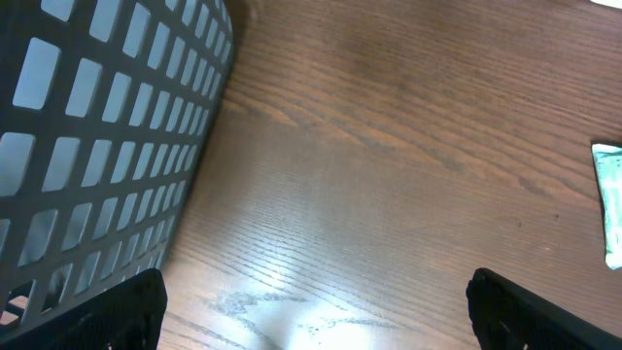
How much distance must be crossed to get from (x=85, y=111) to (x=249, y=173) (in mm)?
211

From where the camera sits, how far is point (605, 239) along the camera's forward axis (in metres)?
0.328

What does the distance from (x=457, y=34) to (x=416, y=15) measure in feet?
0.157

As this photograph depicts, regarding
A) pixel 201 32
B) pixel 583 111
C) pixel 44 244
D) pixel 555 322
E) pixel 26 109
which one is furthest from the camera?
pixel 583 111

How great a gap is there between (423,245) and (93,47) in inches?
12.86

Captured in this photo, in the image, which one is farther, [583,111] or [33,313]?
[583,111]

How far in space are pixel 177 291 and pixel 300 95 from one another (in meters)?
0.267

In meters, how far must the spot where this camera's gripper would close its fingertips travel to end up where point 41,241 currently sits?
0.139

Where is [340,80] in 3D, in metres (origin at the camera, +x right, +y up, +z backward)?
(0.030, 0.104, -0.344)

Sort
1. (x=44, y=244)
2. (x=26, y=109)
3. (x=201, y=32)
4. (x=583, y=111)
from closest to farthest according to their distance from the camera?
(x=26, y=109)
(x=44, y=244)
(x=201, y=32)
(x=583, y=111)

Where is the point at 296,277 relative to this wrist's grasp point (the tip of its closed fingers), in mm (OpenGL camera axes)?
(-17, -81, -260)

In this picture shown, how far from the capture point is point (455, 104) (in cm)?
33.5

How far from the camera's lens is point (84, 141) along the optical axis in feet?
0.510

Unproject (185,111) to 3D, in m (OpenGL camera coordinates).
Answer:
(-0.102, 0.051, -0.251)

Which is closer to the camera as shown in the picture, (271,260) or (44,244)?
(44,244)

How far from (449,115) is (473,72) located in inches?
2.02

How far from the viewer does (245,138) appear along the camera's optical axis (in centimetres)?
35.4

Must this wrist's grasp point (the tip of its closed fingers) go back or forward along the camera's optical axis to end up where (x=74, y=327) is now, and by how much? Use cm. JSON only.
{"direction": "back", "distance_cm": 2.9}

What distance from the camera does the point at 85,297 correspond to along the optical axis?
200 mm

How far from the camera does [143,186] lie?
22.8 centimetres

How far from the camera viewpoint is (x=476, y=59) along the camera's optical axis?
13.06 inches

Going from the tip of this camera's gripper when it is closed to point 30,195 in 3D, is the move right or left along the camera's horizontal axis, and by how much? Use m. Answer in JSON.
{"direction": "left", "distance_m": 0.121}

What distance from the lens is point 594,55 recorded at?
12.69 inches

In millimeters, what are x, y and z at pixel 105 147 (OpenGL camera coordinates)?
(-114, 16, -172)

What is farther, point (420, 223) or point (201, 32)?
point (420, 223)

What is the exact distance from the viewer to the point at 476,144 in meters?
0.335

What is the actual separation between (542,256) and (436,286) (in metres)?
0.116
